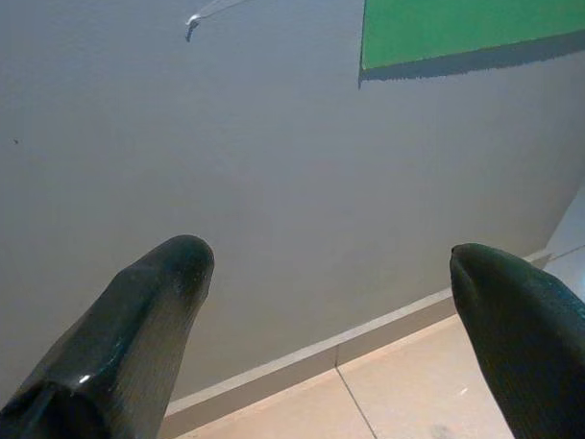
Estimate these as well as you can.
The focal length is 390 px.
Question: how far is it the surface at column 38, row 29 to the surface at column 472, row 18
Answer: 448 mm

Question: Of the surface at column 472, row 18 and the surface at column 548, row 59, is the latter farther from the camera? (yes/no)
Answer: yes

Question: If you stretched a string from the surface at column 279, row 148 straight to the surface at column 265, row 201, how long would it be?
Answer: 77 mm

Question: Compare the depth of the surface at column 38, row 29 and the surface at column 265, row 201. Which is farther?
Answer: the surface at column 265, row 201

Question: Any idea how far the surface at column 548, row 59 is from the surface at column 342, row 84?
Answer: 339 mm

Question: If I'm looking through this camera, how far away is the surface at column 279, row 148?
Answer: 473 mm

